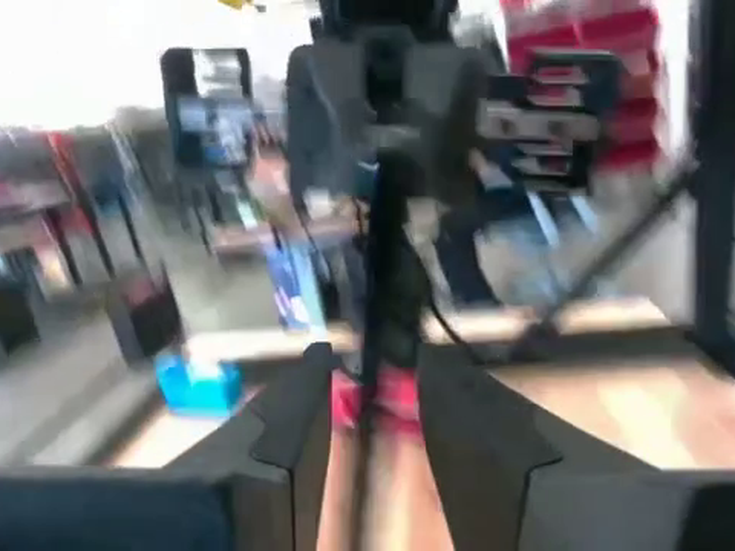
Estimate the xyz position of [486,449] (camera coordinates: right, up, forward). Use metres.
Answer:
(0.017, -0.025, 0.071)

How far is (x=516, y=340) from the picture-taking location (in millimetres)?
687

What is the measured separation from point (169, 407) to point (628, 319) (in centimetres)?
68.1

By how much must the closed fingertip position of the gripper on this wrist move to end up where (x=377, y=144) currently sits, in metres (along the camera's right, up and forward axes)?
(0.001, 0.063, 0.054)

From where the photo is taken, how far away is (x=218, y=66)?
0.211 m

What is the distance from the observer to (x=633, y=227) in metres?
0.607

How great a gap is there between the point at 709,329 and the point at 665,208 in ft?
0.534

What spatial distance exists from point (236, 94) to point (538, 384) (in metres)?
0.550

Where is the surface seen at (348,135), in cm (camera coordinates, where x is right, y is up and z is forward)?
(-0.7, 4.8, 17.1)

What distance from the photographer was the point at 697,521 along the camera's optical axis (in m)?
0.038

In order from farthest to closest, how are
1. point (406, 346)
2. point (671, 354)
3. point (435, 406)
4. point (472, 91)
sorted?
point (671, 354), point (472, 91), point (406, 346), point (435, 406)

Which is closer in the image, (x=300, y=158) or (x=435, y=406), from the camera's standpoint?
(x=435, y=406)

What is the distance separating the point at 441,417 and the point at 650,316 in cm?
74.8

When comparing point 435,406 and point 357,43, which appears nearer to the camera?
point 435,406

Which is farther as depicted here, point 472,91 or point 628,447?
point 628,447

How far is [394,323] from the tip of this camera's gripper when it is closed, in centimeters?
3.5

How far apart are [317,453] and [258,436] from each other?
1.6 cm

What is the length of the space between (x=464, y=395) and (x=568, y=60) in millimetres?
174

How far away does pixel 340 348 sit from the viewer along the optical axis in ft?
2.613

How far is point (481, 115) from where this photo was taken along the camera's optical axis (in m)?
0.198

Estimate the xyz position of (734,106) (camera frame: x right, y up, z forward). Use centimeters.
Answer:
(37.7, 17.4, 53.7)

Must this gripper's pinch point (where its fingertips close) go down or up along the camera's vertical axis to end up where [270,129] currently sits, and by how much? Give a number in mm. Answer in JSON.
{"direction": "up", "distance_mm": 82}

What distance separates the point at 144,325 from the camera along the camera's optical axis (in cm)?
317.7

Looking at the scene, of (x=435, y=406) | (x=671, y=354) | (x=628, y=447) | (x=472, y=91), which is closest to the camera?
(x=435, y=406)

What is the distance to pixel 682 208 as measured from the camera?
58.6 centimetres

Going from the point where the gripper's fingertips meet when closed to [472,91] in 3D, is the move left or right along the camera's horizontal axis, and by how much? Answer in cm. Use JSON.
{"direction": "right", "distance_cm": 3.8}

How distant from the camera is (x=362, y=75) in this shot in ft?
0.654
